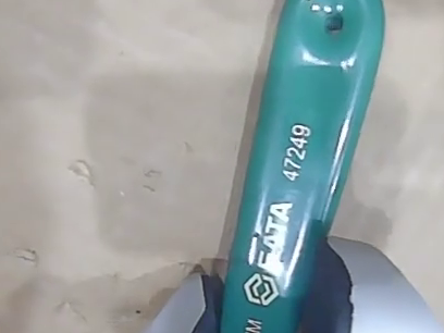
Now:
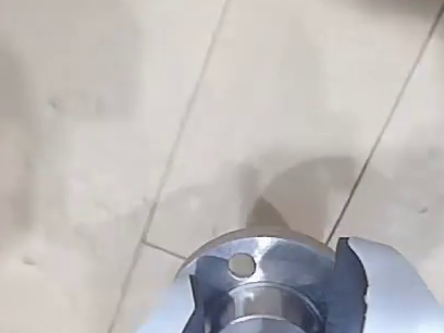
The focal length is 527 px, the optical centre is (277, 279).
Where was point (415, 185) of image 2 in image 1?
out of view
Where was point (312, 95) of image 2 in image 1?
out of view
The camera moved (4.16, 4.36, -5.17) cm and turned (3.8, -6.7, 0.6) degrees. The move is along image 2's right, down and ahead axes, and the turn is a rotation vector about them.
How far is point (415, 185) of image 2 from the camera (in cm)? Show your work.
Match in image 1: out of view, so can't triangulate
Depth ≈ 17.5 cm
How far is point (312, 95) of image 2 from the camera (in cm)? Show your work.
Match in image 1: out of view, so can't triangulate
Depth ≈ 16.9 cm
